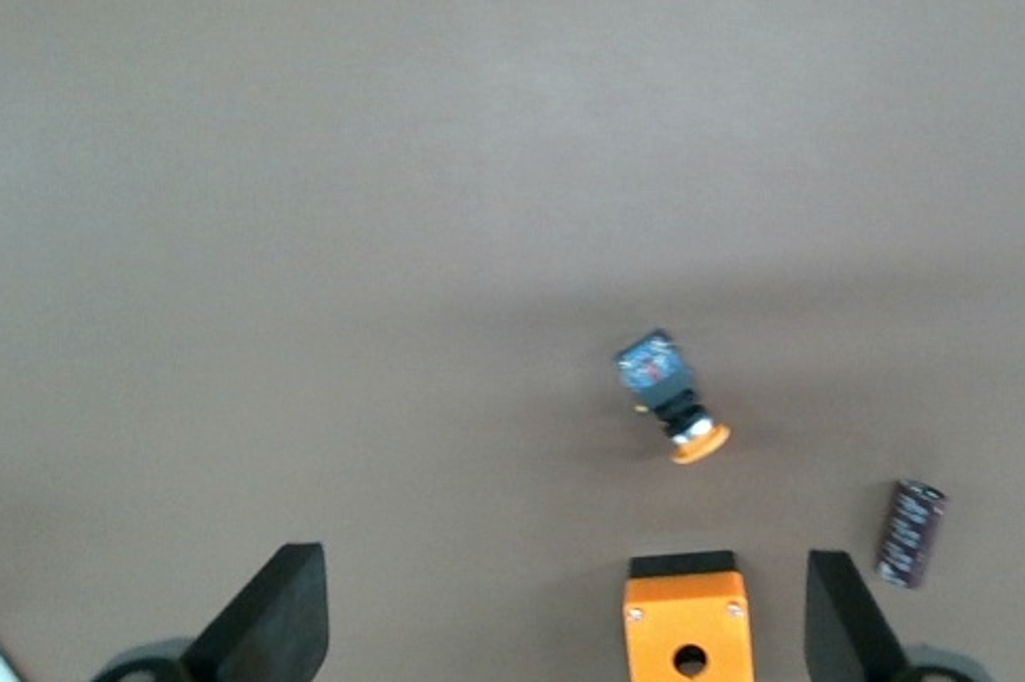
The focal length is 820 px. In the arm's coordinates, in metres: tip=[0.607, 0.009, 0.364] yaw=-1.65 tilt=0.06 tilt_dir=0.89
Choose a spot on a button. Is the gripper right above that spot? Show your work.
Button: at (670, 390)
Going straight down, the gripper lands at: (636, 319)
Gap right in the image: about 0.021 m
Gap up in the image: about -0.041 m
Image right, in the arm's axes = (cos(yaw), sin(yaw)) = (cos(-1.65), sin(-1.65)) = (-0.079, -0.997)
Image up, in the arm's axes = (-sin(yaw), cos(yaw)) = (0.997, -0.079)
Move = gap right * image right + gap up * image up = 0.021 * (-0.079, -0.997) + (-0.041) * (0.997, -0.079) = (-0.043, -0.018) m
New position = tip + move = (0.607, 0.009) + (-0.043, -0.018) = (0.564, -0.009) m
Length of the move = sqrt((-0.043)^2 + (-0.018)^2) = 0.047 m
Lined up (within 0.02 m)? 0.047 >= 0.02, so no
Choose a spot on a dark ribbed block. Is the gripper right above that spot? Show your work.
Dark ribbed block: at (911, 532)
Going straight down, the gripper lands at: (636, 319)
Gap right in the image: about 0.173 m
Gap up in the image: about -0.135 m
Image right, in the arm's axes = (cos(yaw), sin(yaw)) = (cos(-1.65), sin(-1.65)) = (-0.079, -0.997)
Image up, in the arm's axes = (-sin(yaw), cos(yaw)) = (0.997, -0.079)
Move = gap right * image right + gap up * image up = 0.173 * (-0.079, -0.997) + (-0.135) * (0.997, -0.079) = (-0.148, -0.162) m
New position = tip + move = (0.607, 0.009) + (-0.148, -0.162) = (0.459, -0.153) m
Length of the move = sqrt((-0.148)^2 + (-0.162)^2) = 0.219 m
Lined up (within 0.02 m)? 0.219 >= 0.02, so no
